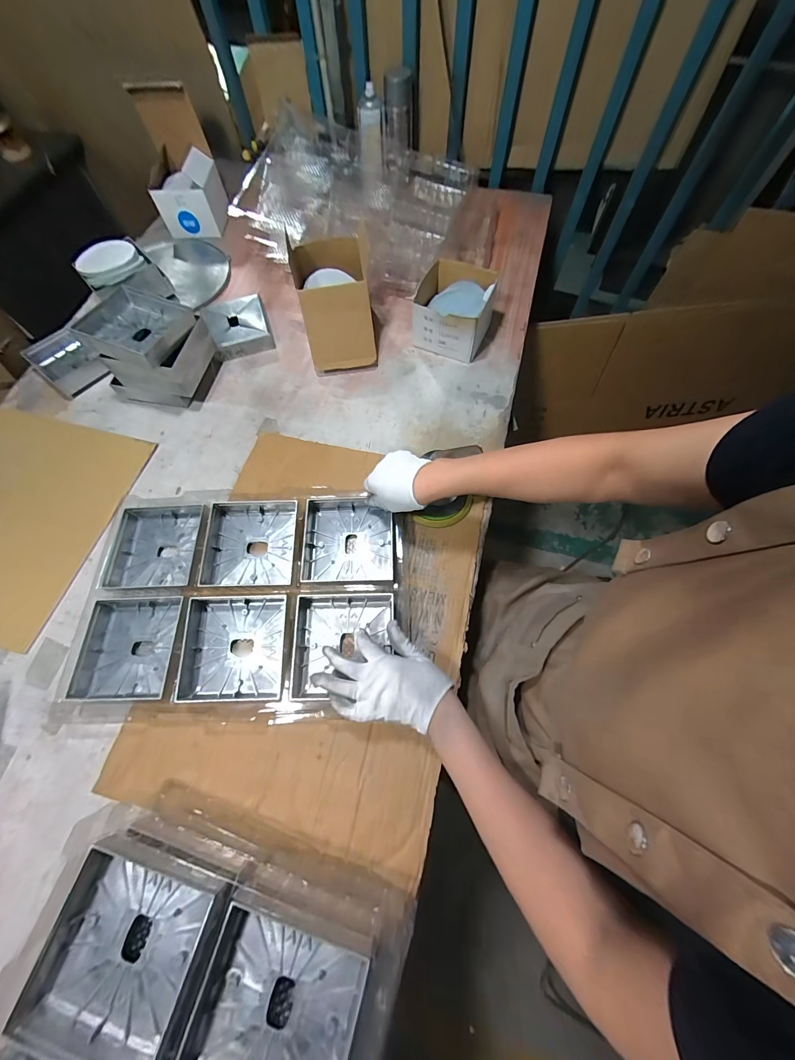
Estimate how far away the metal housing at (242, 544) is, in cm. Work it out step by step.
Endpoints: (205, 543), (294, 543)
Physical span ≈ 13.7 cm
Apparent span = 294 − 205 = 89 px
Focal length ≈ 360 px
Depth = focal length × physical span ÷ apparent span = 360 × 13.7 ÷ 89 = 55.4 cm
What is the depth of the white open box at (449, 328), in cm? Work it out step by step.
Endpoints: (466, 262), (438, 355)
Physical span ≈ 19.4 cm
Apparent span = √((466 − 438)² + (355 − 262)²) = 97 px
Depth = focal length × physical span ÷ apparent span = 360 × 19.4 ÷ 97 = 72.0 cm
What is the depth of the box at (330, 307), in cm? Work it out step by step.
Endpoints: (322, 238), (344, 371)
Physical span ≈ 26.8 cm
Apparent span = √((344 − 322)² + (371 − 238)²) = 135 px
Depth = focal length × physical span ÷ apparent span = 360 × 26.8 ÷ 135 = 71.5 cm
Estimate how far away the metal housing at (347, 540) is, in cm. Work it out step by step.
Endpoints: (303, 541), (393, 541)
Physical span ≈ 13.7 cm
Apparent span = 393 − 303 = 90 px
Depth = focal length × physical span ÷ apparent span = 360 × 13.7 ÷ 90 = 54.8 cm
